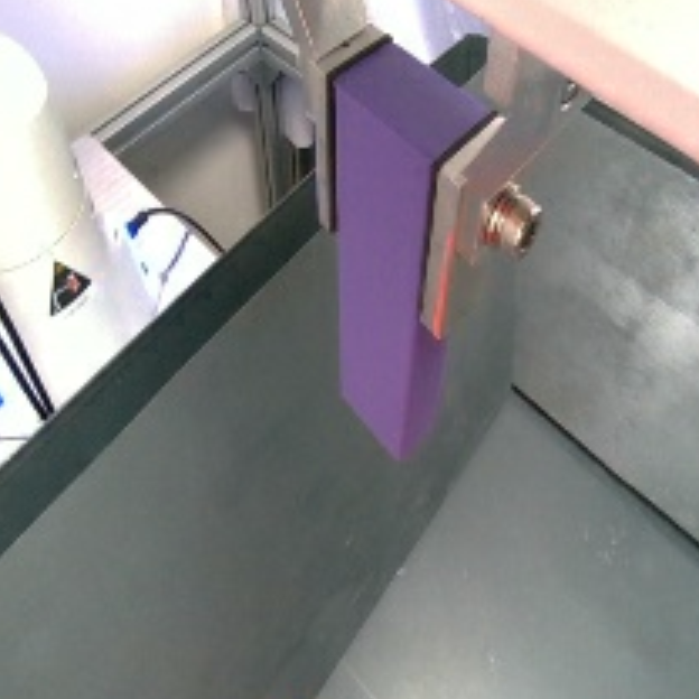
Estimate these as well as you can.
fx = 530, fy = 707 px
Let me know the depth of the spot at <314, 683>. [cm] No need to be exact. about 39 cm
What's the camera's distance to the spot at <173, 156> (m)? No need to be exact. about 0.91 m
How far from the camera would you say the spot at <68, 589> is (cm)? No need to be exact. about 30 cm
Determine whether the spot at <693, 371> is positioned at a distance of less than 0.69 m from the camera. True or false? true
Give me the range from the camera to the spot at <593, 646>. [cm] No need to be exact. about 41 cm
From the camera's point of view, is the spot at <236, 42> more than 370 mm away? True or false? true
